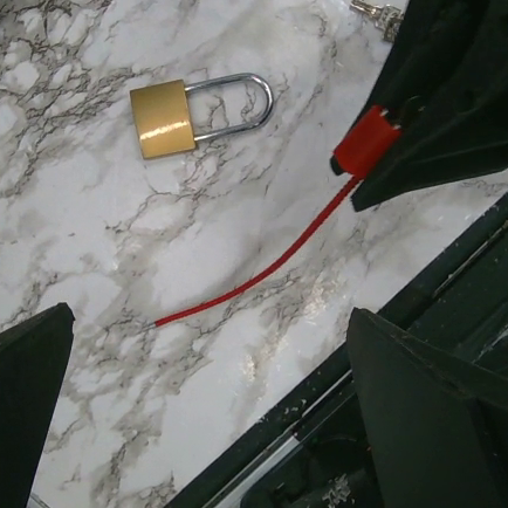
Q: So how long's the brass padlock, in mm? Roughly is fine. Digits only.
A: 114
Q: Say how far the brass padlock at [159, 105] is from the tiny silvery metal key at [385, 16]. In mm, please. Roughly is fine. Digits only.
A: 195
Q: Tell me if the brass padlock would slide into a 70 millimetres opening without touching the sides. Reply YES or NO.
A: YES
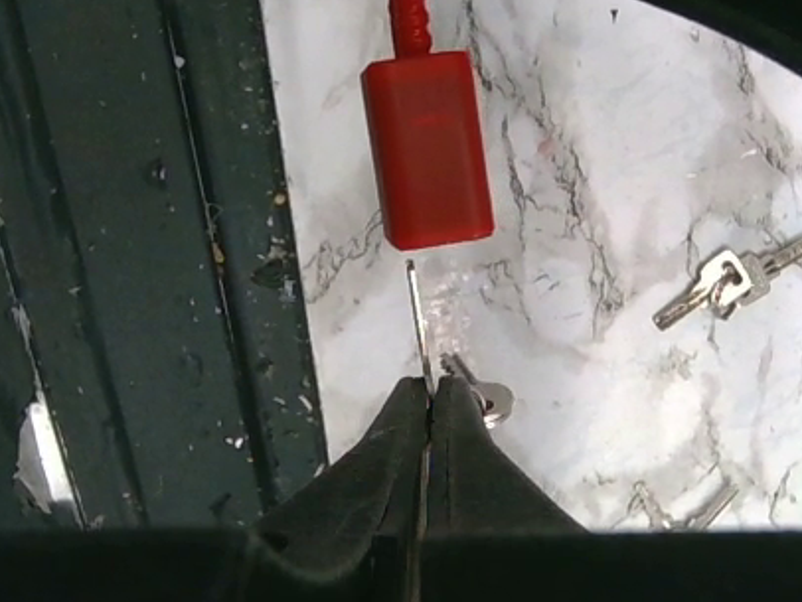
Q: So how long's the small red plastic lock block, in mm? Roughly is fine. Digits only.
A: 30
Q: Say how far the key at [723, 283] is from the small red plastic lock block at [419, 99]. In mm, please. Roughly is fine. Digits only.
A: 217
